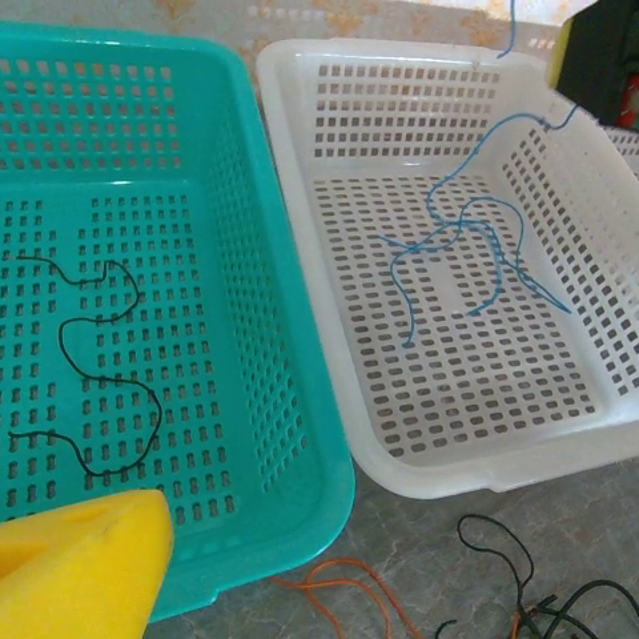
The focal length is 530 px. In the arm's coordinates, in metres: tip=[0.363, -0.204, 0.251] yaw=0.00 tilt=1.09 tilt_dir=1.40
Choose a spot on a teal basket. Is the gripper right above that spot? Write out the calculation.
Teal basket: pixel (262, 374)
Spot straight below the gripper: (278, 625)
Error right in the picture ≈ -0.028 m
Error up in the picture ≈ 0.121 m
Picture right, in the arm's axes = (cos(yaw), sin(yaw)) = (cos(0.00), sin(0.00)) = (1.000, 0.000)
Picture up, in the arm's axes = (-sin(yaw), cos(yaw)) = (0.000, 1.000)
Move = error right × picture right + error up × picture up = -0.028 × (1.000, 0.000) + 0.121 × (0.000, 1.000) = (-0.028, 0.121) m
New position = tip + move = (0.363, -0.204) + (-0.028, 0.121) = (0.335, -0.083) m
Length of the move = √((-0.028)² + 0.121²) = 0.124 m
Lined up (within 0.02 m)? 0.124 ≥ 0.02, so no
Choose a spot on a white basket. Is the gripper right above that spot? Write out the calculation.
White basket: pixel (535, 450)
Spot straight below the gripper: (278, 625)
Error right in the picture ≈ 0.106 m
Error up in the picture ≈ 0.069 m
Picture right, in the arm's axes = (cos(yaw), sin(yaw)) = (cos(0.00), sin(0.00)) = (1.000, 0.000)
Picture up, in the arm's axes = (-sin(yaw), cos(yaw)) = (0.000, 1.000)
Move = error right × picture right + error up × picture up = 0.106 × (1.000, 0.000) + 0.069 × (0.000, 1.000) = (0.106, 0.069) m
New position = tip + move = (0.363, -0.204) + (0.106, 0.069) = (0.469, -0.135) m
Length of the move = √(0.106² + 0.069²) = 0.126 m
Lined up (within 0.02 m)? 0.126 ≥ 0.02, so no
